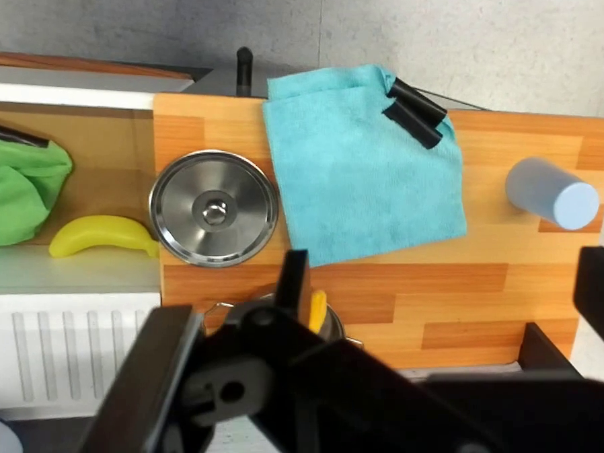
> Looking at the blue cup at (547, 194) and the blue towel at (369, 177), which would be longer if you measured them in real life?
blue towel
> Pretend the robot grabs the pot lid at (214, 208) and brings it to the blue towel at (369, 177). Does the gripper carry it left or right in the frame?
right
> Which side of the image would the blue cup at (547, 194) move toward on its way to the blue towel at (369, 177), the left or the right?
left
